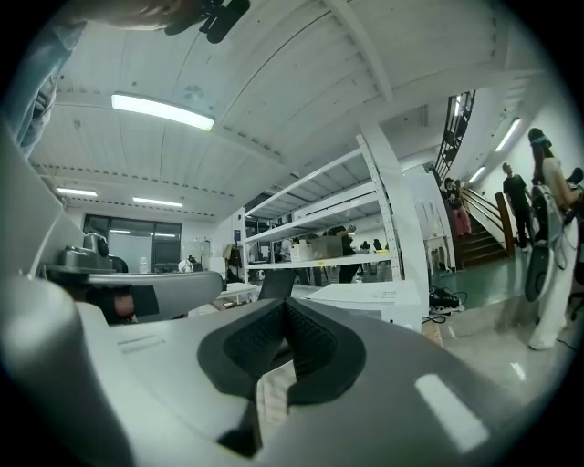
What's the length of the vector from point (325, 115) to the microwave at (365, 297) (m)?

about 2.16 meters

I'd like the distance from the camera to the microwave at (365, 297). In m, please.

about 0.42 meters

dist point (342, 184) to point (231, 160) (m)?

about 1.95 meters

